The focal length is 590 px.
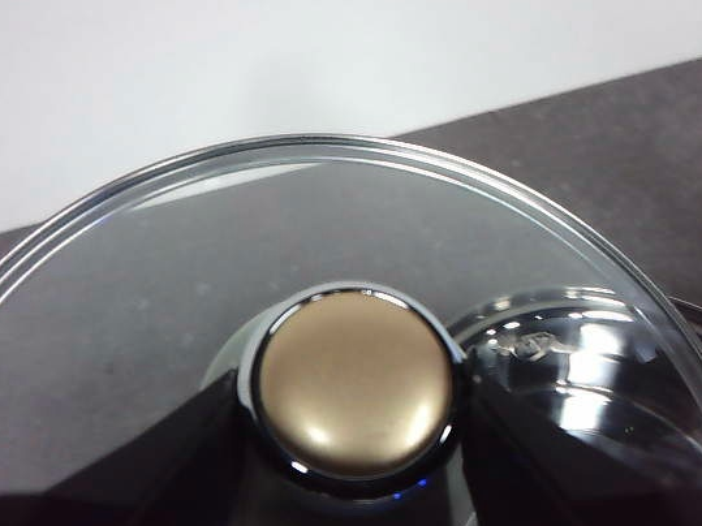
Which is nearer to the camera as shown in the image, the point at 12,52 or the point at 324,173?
the point at 12,52

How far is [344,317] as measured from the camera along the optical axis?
0.109 m

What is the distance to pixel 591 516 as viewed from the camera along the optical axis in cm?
7.1

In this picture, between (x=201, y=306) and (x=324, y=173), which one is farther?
(x=324, y=173)

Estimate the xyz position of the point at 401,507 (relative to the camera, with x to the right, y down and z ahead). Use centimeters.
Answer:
(0.9, 4.4, 10.7)

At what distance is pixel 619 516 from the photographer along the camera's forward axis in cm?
6.6

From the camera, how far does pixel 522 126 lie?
0.800m

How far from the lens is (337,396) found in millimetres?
101

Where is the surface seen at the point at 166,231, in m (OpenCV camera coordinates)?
(-0.231, -0.040, 0.741)

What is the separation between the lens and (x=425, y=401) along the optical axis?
0.101 meters

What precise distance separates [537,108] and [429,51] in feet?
0.618

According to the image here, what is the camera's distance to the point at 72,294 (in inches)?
26.68

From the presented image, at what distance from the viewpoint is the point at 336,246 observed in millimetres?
671

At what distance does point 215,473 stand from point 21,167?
0.736 m

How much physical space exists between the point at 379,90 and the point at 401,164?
61.0cm

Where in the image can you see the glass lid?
[186,248]

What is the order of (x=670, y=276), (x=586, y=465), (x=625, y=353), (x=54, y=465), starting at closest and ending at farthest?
1. (x=586, y=465)
2. (x=625, y=353)
3. (x=54, y=465)
4. (x=670, y=276)

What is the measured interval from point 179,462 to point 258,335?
1.06 inches
